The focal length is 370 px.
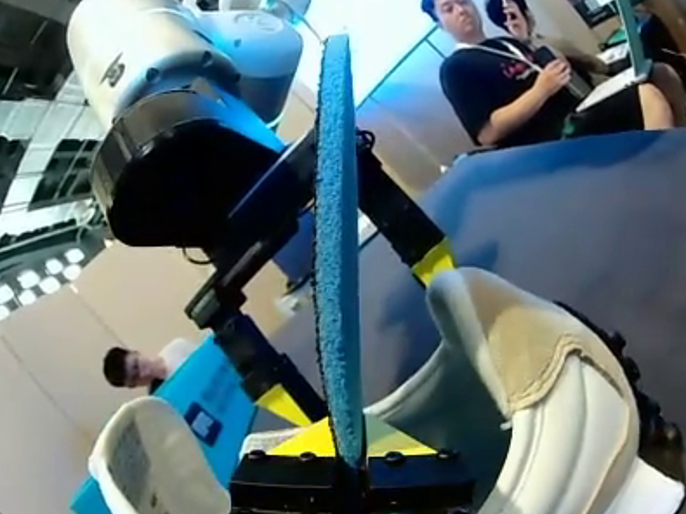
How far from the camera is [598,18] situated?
1.52 metres

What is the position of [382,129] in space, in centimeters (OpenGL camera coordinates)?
(22.5, 73.4, -201.1)

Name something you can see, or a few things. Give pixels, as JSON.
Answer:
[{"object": "insole", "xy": [336, 235]}]

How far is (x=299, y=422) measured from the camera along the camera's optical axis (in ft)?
0.56

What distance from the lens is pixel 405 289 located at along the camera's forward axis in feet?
1.64

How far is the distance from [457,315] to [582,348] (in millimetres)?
36

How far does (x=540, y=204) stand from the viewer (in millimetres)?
364

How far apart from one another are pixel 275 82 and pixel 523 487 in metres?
0.33

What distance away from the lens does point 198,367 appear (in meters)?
0.54

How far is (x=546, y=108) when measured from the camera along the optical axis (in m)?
1.02

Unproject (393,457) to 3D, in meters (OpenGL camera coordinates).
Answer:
(0.012, -0.049, -0.080)

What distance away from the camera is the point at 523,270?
300mm

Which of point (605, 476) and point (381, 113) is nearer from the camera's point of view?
point (605, 476)

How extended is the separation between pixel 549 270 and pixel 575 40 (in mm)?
2394

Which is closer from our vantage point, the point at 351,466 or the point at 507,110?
the point at 351,466

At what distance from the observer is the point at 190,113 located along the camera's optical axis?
0.402 feet

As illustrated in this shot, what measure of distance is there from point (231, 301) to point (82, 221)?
7.27m

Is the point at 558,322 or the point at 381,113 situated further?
the point at 381,113
